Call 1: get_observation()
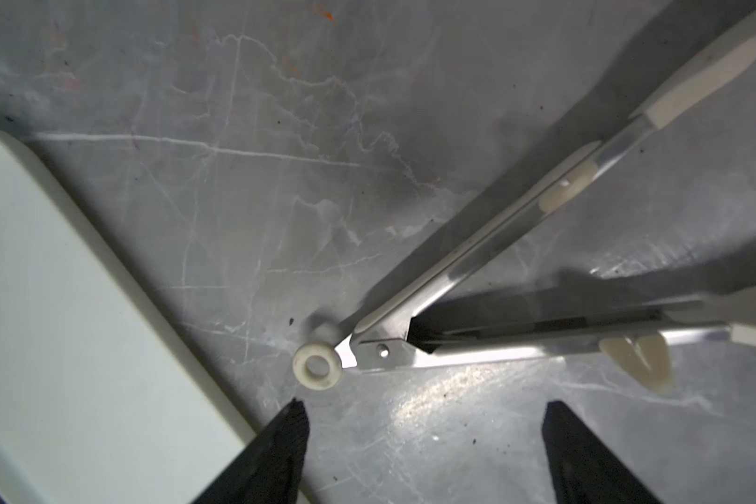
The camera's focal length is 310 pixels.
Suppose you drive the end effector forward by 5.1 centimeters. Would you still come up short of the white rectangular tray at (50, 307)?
Yes
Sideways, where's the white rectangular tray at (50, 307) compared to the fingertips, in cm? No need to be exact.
Roughly 23 centimeters to the left.
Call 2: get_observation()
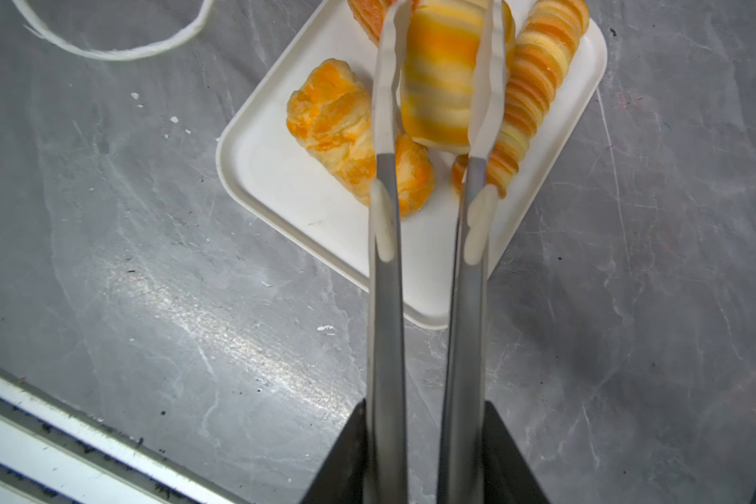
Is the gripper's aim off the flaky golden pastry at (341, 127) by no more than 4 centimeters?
No
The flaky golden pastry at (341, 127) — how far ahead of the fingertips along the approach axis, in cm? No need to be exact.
About 15 centimeters along the axis.
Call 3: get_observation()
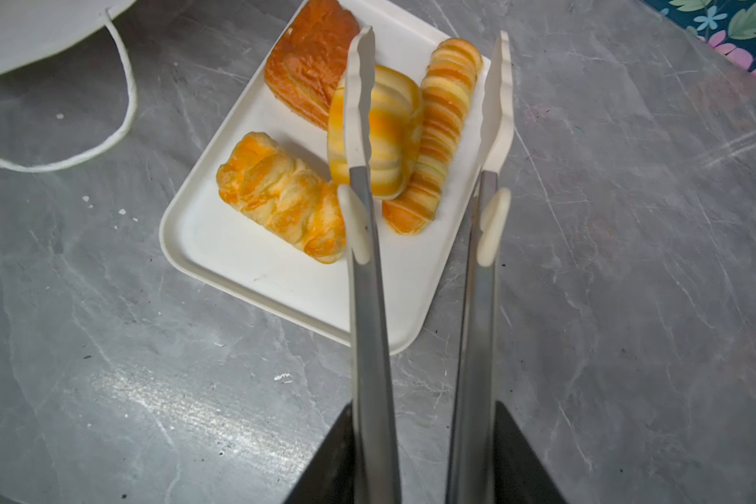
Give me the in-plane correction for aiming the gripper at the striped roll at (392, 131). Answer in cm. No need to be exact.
Shift 2 centimeters to the left and 5 centimeters up.
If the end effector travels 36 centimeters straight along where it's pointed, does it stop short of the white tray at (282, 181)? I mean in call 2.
No
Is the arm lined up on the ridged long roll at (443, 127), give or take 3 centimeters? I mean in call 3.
No
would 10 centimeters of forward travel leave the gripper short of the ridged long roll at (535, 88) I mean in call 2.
Yes
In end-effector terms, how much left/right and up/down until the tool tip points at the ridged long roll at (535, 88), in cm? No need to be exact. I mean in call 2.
10 centimeters to the right and 7 centimeters up in the gripper's frame.
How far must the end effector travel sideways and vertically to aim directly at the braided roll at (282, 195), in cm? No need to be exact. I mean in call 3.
10 centimeters to the left and 1 centimeter up, then it's aligned.
